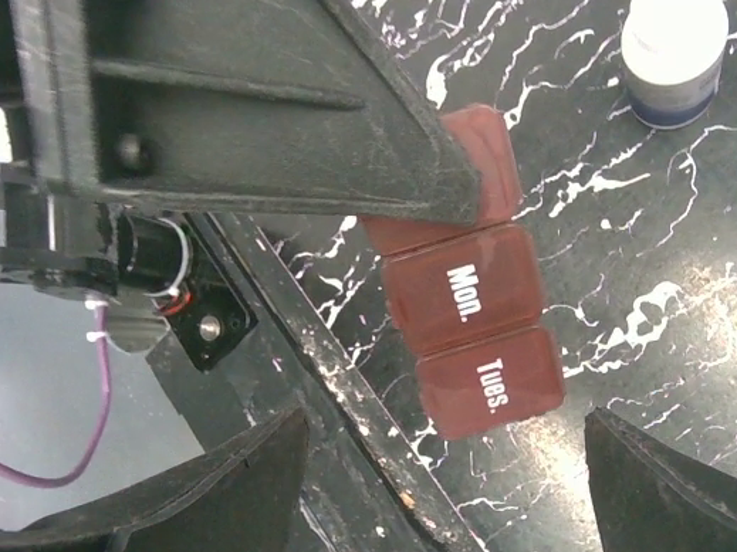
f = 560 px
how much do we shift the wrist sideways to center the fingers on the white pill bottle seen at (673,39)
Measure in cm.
10.5 cm right
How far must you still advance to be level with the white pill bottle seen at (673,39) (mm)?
193 mm
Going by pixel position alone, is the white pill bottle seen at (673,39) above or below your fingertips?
above
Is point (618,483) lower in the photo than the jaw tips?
yes
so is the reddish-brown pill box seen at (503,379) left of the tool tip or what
no
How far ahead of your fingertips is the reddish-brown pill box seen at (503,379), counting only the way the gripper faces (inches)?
0.4 in
